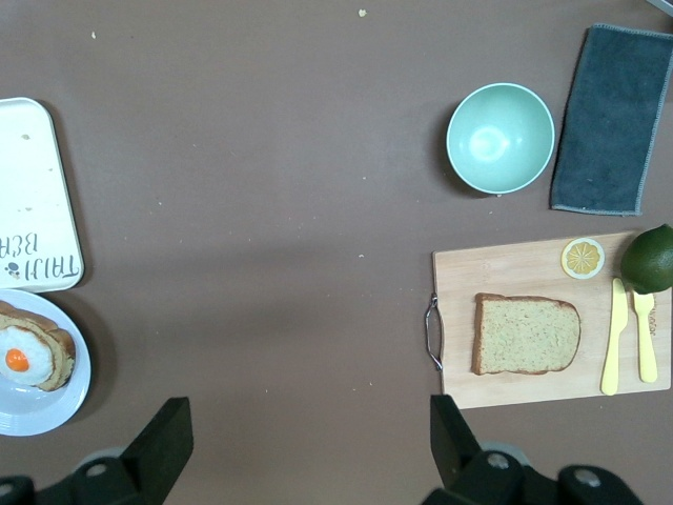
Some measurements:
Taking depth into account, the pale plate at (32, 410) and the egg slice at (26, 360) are 10 centimeters apart.
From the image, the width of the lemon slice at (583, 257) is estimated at 6 centimeters.
